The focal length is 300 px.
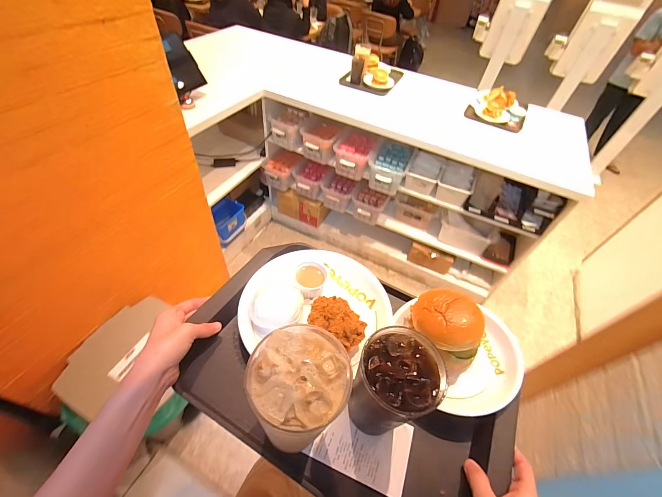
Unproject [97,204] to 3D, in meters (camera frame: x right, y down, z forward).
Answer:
(-0.723, -0.135, 0.920)

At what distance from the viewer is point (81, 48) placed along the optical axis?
0.728m

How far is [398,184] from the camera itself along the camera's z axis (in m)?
1.509

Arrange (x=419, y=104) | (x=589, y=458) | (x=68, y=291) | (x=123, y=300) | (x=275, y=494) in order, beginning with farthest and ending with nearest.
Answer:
1. (x=419, y=104)
2. (x=123, y=300)
3. (x=68, y=291)
4. (x=275, y=494)
5. (x=589, y=458)

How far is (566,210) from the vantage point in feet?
4.247

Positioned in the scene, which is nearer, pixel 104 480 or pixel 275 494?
pixel 104 480

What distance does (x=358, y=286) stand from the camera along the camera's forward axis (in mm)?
497

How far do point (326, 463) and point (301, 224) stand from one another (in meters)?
1.777

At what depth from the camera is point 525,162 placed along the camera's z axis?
1385mm

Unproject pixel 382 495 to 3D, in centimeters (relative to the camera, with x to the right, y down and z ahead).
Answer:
(5.7, 27.1, 32.7)

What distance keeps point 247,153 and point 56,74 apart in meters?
1.199

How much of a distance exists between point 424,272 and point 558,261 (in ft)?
3.639

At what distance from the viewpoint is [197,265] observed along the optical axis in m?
1.378

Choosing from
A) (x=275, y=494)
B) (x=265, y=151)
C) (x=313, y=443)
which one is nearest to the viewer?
(x=313, y=443)

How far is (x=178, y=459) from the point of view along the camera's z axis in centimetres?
115.0

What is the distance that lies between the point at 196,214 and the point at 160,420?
764 millimetres

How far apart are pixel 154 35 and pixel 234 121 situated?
1.140 meters

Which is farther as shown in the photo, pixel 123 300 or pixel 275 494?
pixel 123 300

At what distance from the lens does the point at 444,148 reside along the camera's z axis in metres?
1.566

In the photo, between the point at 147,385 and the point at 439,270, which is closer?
the point at 147,385

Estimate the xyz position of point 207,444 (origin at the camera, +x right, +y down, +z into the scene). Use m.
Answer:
(-0.498, 0.792, 1.201)

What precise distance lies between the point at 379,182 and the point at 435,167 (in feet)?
0.992

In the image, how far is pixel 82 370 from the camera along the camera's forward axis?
1006 millimetres
